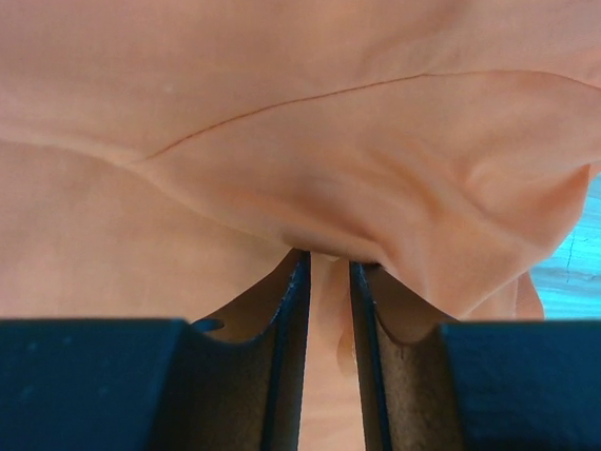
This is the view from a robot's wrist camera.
[request] From the tips of the fingers, how far forward along the approach axis is the orange cloth at (408, 109), in cm?
[reply] 3.3
[request] What is the lateral distance, with direction, from the gripper tips to the orange cloth at (408, 109), in cm? Positive means left.
[reply] -2.7
